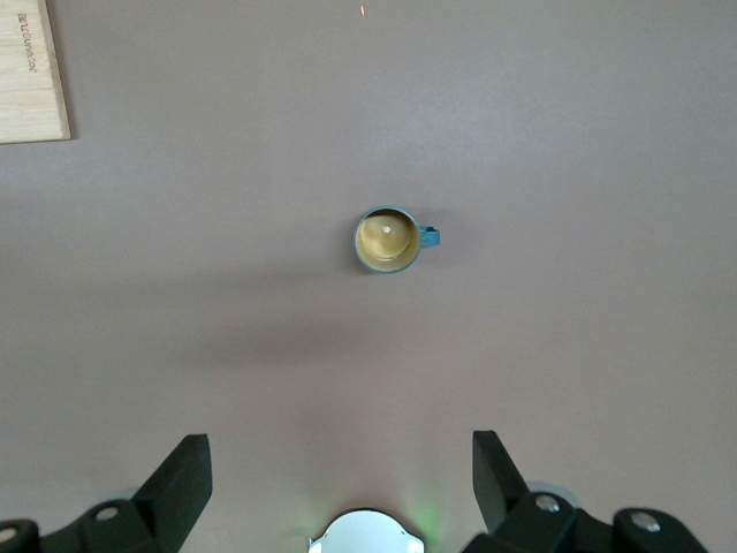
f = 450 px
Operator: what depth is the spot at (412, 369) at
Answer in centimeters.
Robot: 66.9 centimeters from the camera.
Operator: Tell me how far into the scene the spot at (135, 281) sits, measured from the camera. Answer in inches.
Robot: I'd say 25.8 inches.
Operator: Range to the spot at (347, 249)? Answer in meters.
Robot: About 0.636 meters from the camera.
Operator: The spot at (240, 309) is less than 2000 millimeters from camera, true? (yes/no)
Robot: yes
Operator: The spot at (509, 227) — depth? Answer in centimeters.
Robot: Somewhere near 62.1 centimeters.
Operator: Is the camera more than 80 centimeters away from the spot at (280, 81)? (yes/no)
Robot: no
